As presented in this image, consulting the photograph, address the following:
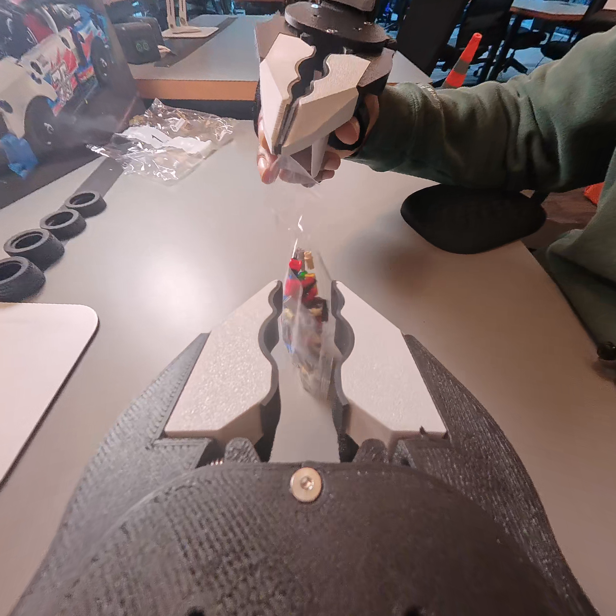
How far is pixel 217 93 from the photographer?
0.533m

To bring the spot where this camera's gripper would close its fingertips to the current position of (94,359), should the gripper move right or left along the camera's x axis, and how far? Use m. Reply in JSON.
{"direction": "left", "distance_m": 0.184}

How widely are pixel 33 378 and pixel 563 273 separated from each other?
0.508 m

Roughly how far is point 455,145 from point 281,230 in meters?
0.233

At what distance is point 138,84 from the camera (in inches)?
20.40

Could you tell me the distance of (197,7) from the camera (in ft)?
12.708

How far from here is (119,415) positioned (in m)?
0.196

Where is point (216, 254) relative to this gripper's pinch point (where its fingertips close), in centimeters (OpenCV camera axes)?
(-10.9, -4.9, 15.3)

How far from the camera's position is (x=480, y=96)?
0.301 m

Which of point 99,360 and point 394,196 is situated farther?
point 394,196

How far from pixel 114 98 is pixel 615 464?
0.771 m

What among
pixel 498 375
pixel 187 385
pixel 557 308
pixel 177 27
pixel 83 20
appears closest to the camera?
pixel 187 385

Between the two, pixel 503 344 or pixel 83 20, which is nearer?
pixel 503 344

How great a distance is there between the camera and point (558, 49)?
2580mm

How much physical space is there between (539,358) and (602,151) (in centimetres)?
24.9

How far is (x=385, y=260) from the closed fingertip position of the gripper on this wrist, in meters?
0.181

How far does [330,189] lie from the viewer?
0.397 metres

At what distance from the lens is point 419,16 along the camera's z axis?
0.920 meters

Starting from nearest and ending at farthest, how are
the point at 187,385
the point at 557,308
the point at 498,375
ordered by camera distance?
the point at 187,385 → the point at 498,375 → the point at 557,308

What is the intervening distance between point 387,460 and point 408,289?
0.236 metres

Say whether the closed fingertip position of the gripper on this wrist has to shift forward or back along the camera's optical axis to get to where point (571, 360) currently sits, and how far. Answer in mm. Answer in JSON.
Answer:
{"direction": "forward", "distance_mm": 76}

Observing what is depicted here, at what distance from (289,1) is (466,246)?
5.713 ft

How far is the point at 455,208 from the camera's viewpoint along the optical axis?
0.335 meters

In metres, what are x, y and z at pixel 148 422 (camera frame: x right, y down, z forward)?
(-0.040, 0.029, 0.065)

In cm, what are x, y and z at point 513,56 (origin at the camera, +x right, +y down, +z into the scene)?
(257.6, -315.5, 324.0)

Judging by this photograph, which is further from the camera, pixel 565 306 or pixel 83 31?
pixel 83 31

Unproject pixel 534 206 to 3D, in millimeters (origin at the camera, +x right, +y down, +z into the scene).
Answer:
(302, -135, 344)
